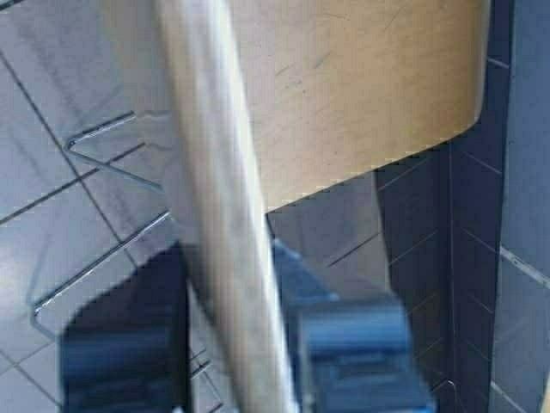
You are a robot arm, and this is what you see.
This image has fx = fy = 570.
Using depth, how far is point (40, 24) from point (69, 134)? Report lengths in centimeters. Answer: about 15.9cm
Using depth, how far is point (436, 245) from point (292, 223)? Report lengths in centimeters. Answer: about 50.7cm
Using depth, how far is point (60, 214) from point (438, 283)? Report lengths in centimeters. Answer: about 107.8cm
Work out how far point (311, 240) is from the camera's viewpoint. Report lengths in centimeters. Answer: about 123.8cm
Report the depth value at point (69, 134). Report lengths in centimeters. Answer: about 83.9cm
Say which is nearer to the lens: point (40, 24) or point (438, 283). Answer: point (40, 24)
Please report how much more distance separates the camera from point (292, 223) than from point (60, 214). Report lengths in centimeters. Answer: about 29.0cm
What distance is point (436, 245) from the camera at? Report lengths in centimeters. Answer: about 150.1cm
